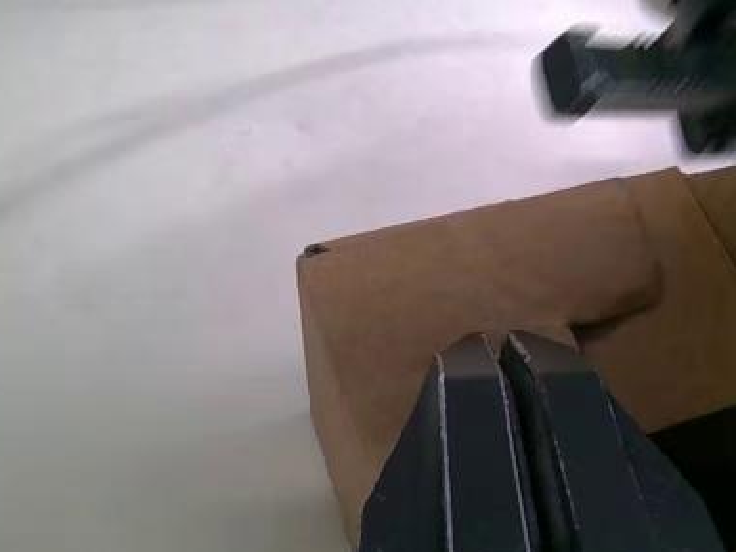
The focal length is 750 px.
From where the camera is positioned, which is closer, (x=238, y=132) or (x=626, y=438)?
(x=626, y=438)

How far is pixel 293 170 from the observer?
0.184 m

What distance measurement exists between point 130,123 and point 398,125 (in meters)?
0.065

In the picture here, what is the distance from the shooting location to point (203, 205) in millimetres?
176

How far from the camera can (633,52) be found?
14.1cm

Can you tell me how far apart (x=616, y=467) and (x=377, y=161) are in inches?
5.25

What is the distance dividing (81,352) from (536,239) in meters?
0.094

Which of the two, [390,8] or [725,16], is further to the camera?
[390,8]

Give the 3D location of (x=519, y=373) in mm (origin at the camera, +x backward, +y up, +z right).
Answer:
(-90, -12, 19)

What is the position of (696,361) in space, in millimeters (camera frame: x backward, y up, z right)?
(-105, -13, 48)

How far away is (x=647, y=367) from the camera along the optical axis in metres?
0.106

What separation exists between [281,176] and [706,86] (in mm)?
96

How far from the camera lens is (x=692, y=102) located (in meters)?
0.147

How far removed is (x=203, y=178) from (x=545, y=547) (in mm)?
138

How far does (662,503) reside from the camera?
62 mm

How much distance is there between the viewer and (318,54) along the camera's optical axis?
20.2 centimetres

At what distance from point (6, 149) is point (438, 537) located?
0.153 meters

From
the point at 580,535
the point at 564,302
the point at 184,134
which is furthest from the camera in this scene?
the point at 184,134

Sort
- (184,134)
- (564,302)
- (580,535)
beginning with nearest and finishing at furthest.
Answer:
(580,535)
(564,302)
(184,134)

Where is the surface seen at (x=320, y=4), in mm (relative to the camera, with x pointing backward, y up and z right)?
(-210, 73, -13)

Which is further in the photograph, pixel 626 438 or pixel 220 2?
pixel 220 2

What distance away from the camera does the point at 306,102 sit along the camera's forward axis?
0.195m

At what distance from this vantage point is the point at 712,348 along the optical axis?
10.6 centimetres
